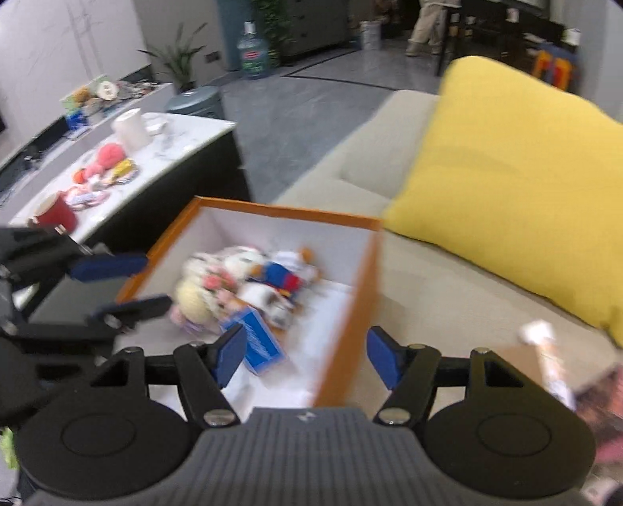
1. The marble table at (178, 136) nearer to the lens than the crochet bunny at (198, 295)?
no
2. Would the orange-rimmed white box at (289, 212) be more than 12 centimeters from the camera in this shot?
yes
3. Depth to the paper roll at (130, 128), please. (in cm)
Estimated at 66.2 centimeters.
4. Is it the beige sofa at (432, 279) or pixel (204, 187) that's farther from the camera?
That would be pixel (204, 187).
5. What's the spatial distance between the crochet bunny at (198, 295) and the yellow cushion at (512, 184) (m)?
roughly 0.382 meters
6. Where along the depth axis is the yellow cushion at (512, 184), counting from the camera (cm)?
About 29.4 centimeters.
